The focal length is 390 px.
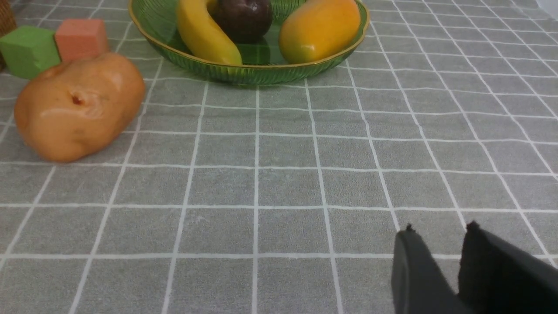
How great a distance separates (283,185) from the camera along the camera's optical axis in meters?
0.29

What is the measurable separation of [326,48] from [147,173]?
0.21m

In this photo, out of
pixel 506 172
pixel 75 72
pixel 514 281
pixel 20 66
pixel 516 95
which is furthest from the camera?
pixel 516 95

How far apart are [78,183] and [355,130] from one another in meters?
0.22

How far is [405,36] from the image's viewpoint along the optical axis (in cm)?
48.1

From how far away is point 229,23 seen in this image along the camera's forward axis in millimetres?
412

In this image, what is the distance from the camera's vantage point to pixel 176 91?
0.37 metres

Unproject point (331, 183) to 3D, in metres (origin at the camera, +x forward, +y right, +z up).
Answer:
(0.297, 0.039, -0.017)

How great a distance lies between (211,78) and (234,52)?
35mm

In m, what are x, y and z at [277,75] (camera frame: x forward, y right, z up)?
(0.365, -0.001, 0.080)

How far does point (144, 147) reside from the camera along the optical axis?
310 mm

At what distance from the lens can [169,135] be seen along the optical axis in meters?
0.32

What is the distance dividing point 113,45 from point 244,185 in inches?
9.55

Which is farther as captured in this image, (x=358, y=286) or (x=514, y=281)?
(x=358, y=286)

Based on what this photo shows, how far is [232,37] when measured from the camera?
425 millimetres

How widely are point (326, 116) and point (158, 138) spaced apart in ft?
0.48

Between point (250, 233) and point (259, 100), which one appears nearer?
point (250, 233)

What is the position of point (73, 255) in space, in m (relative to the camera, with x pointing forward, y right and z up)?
(0.238, -0.124, -0.057)

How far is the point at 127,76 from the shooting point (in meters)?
0.30

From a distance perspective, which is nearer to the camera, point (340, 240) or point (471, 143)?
point (340, 240)

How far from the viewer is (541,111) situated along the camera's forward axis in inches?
15.27

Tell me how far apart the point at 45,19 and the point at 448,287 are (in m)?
0.51

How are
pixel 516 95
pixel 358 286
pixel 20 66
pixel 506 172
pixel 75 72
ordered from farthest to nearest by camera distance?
pixel 516 95
pixel 20 66
pixel 506 172
pixel 75 72
pixel 358 286
